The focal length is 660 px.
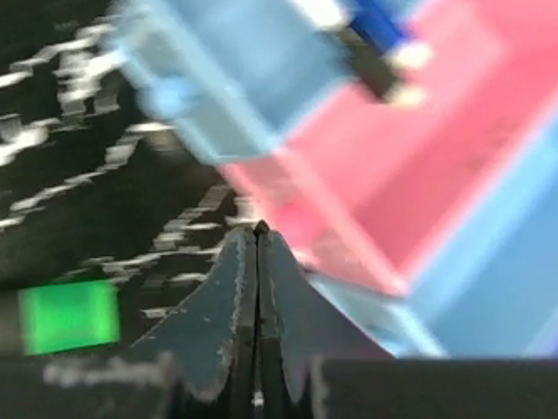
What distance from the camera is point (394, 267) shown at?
0.880 ft

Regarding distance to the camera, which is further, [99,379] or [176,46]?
[176,46]

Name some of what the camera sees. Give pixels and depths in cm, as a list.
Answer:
- containers (511, 66): 34.6 cm

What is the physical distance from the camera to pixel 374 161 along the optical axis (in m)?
0.333

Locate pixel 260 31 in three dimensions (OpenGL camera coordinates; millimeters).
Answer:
(-9, 84, -303)

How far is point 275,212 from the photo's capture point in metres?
0.304

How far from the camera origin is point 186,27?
0.950 ft

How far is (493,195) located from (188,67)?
0.689ft

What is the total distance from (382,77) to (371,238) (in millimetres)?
86

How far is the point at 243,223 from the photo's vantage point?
0.309m

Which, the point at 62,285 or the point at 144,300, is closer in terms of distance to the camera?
the point at 62,285

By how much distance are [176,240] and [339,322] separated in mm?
211

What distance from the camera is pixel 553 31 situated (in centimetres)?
32.2

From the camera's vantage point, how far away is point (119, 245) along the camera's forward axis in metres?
0.287

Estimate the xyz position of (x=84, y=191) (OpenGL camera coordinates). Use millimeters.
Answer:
(-83, 8, -279)

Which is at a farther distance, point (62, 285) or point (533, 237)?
point (533, 237)

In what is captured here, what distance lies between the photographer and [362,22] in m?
0.233

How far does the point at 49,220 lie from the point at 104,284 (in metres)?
0.036
